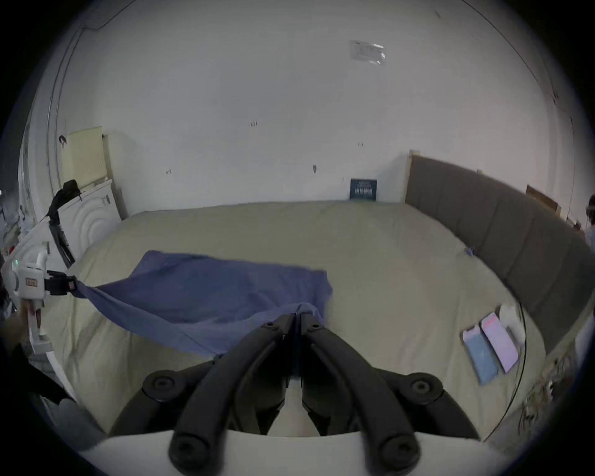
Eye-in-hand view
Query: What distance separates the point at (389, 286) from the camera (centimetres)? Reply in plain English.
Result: The range from the camera to the point at (389, 286) is 38.4cm.
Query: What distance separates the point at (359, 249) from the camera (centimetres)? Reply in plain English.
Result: The range from the camera to the point at (359, 249) is 52.9cm.
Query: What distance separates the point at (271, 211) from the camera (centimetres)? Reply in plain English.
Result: The range from the camera to the point at (271, 211) is 85.8cm.
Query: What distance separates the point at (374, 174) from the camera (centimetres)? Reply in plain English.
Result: The range from the camera to the point at (374, 174) is 97.2cm.
